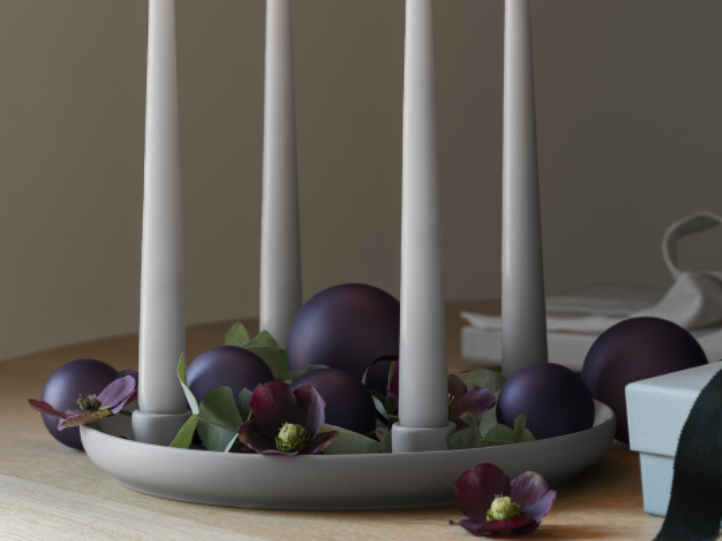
**Question:** Camera distance of the round tray?
[A] 1.812 m
[B] 0.827 m
**Answer:** [B] 0.827 m

**Question:** Depth reading at the glossy purple bauble at pixel 636,359?
[A] 0.373 m
[B] 0.977 m
[C] 0.231 m
[D] 0.604 m
**Answer:** [B] 0.977 m

**Question:** how far apart the glossy purple bauble at pixel 636,359 and the lit candle at pixel 419,197
[A] 0.756 m
[B] 1.481 m
[C] 0.386 m
[D] 0.197 m
**Answer:** [D] 0.197 m

**Question:** ok so the point at 714,345 and the lit candle at pixel 419,197, which one is further away from the camera in this shot
[A] the lit candle at pixel 419,197
[B] the point at 714,345
**Answer:** [B] the point at 714,345

